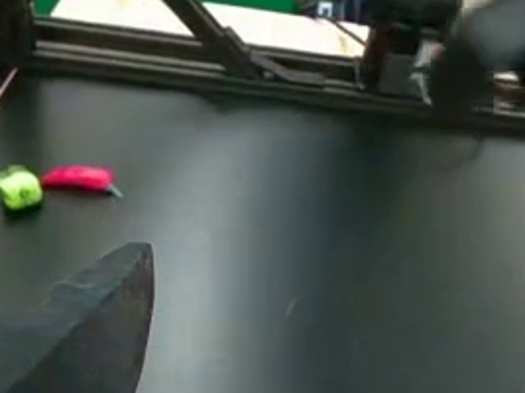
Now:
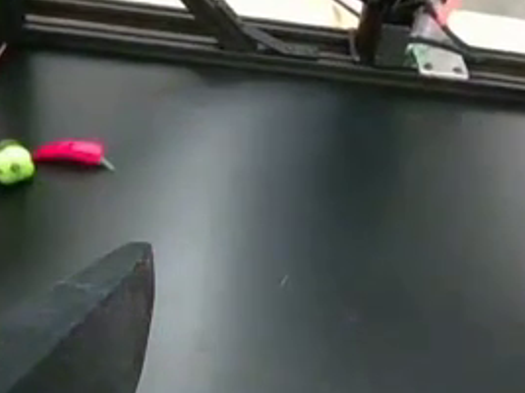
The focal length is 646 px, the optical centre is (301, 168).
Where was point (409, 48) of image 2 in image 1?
[413, 77]
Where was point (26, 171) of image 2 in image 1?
[34, 197]
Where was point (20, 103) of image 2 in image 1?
[29, 128]
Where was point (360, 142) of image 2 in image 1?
[365, 169]
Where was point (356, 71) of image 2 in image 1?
[362, 99]
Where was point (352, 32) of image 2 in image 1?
[357, 60]
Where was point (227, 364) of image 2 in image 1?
[231, 390]
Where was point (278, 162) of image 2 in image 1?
[283, 188]
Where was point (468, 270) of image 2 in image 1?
[472, 297]
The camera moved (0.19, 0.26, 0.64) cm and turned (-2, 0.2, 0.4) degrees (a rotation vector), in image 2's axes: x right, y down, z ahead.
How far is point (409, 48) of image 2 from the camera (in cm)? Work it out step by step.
Match in image 1: (413, 77)
Lens distortion: small
With the camera's turn undone = (413, 77) rotated by (2, -0.2, -0.4) degrees = (411, 53)
Parallax in y = 53 - 48 = 5 px, too small to triangulate
Depth by eye ≈ 63.9 cm
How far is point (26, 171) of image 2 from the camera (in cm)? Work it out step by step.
Match in image 1: (34, 197)
Lens distortion: small
With the camera's turn undone = (34, 197) rotated by (2, -0.2, -0.4) degrees = (32, 176)
Parallax in x = 32 - 26 = 6 px, too small to triangulate
Depth by eye ≈ 45.7 cm
